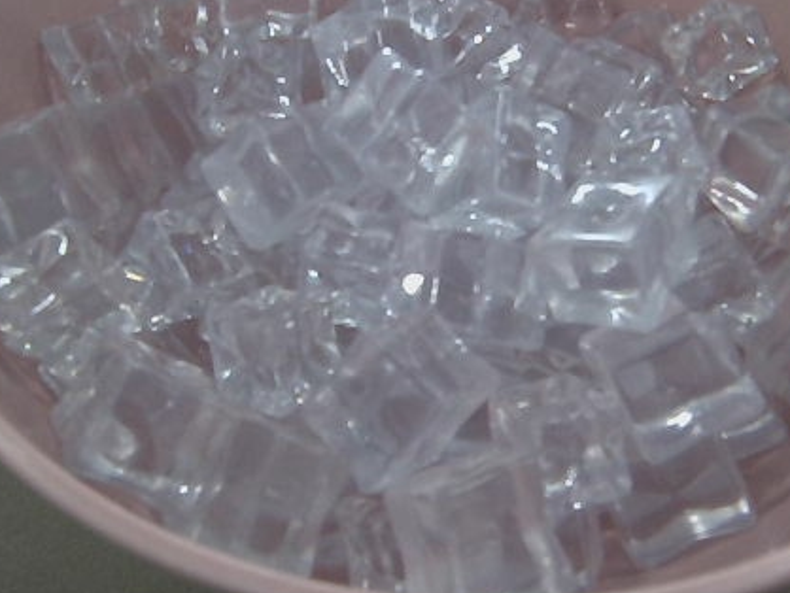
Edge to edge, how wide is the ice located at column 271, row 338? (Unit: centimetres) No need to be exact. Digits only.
2

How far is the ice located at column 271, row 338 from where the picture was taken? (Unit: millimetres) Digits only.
162

